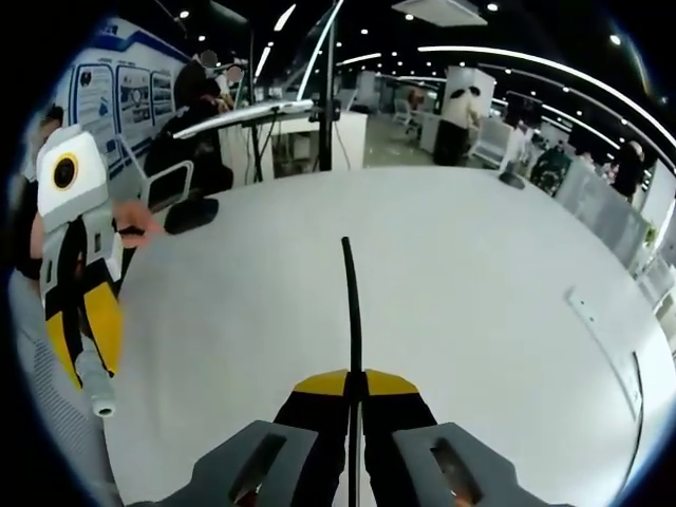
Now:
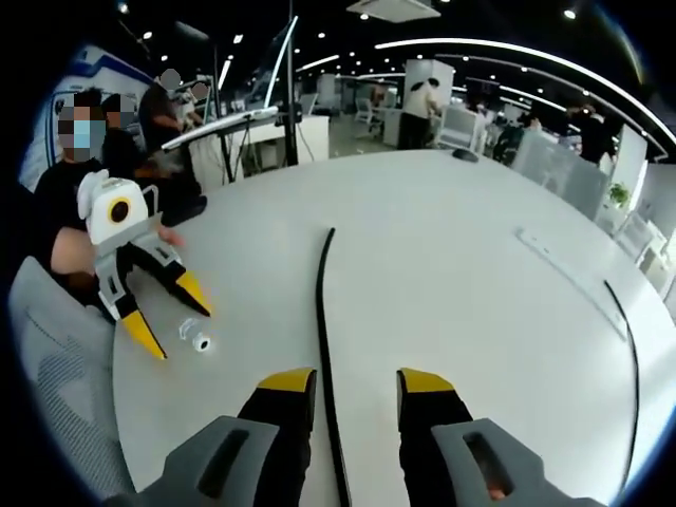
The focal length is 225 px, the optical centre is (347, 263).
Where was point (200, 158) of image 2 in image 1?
[228, 142]
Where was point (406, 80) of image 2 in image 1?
[446, 86]
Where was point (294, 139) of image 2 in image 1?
[329, 138]
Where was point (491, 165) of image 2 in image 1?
[536, 194]
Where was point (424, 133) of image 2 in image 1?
[461, 143]
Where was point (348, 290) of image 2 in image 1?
hidden
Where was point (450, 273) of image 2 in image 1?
[499, 358]
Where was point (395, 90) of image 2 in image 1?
[435, 95]
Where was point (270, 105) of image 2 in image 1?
[304, 97]
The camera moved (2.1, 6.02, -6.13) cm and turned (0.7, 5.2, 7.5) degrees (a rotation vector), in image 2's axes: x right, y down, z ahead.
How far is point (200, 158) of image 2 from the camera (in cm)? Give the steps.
In image 1: (228, 142)
Lens distortion: too large to triangulate
Depth ~ 127.3 cm
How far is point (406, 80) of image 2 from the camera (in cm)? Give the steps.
In image 1: (446, 86)
Lens distortion: too large to triangulate
Depth ~ 401.5 cm
